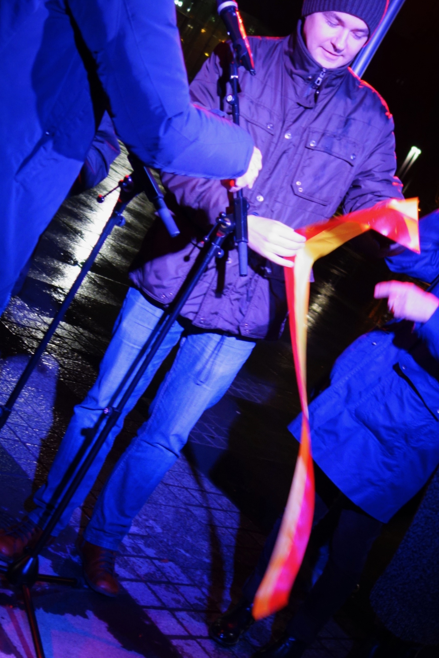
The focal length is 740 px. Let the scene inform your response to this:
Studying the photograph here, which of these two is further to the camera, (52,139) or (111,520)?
(111,520)

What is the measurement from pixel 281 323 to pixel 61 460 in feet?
3.65

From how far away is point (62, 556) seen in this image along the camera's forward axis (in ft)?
10.6

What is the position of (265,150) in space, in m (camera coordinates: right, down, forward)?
(0.19, -0.71, 3.10)

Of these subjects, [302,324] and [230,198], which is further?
[302,324]

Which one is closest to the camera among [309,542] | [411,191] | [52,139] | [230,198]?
[52,139]

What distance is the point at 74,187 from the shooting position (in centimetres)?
245

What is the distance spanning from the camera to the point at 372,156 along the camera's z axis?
3.22 metres

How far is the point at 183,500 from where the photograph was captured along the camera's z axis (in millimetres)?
4600

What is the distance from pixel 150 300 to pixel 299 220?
0.70m

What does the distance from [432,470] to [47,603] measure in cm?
178

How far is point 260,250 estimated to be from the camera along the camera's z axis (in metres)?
2.77

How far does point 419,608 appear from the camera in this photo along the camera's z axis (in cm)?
373

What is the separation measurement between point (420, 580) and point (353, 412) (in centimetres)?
109

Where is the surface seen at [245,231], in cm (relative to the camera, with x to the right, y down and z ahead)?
(8, -30, 236)

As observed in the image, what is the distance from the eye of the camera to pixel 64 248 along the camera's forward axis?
7.97 metres

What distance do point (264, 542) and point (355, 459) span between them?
0.95 meters

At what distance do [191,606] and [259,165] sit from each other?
2.19 meters

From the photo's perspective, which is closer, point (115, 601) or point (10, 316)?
point (115, 601)

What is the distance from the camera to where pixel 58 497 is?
300cm

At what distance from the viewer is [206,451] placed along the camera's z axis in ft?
17.7

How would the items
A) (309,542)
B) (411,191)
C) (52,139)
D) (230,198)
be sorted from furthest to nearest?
(411,191)
(309,542)
(230,198)
(52,139)

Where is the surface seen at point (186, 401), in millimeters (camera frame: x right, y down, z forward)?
(-141, 319, 3198)
